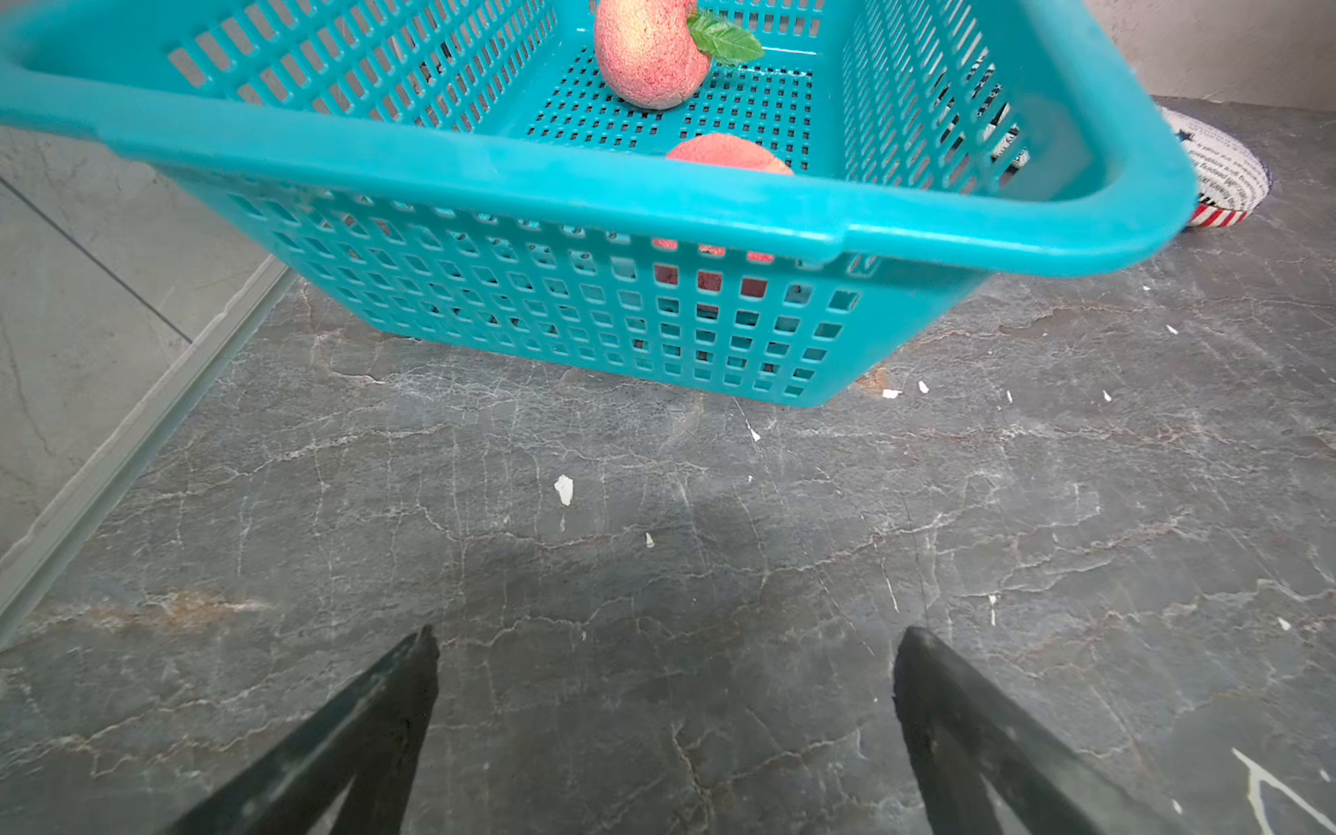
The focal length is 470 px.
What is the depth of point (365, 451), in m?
0.170
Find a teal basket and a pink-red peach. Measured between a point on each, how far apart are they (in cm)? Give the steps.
Teal basket: at (415, 140), depth ~ 8.4 cm
Pink-red peach: at (651, 62), depth ~ 25.7 cm
Difference across the image ~ 13.5 cm
Depth difference = 25.7 - 8.4 = 17.3 cm
Total distance = sqrt(difference across the image**2 + depth difference**2) = sqrt(13.5**2 + 17.3**2) = 21.9 cm
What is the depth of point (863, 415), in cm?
18.0
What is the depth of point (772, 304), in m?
0.118
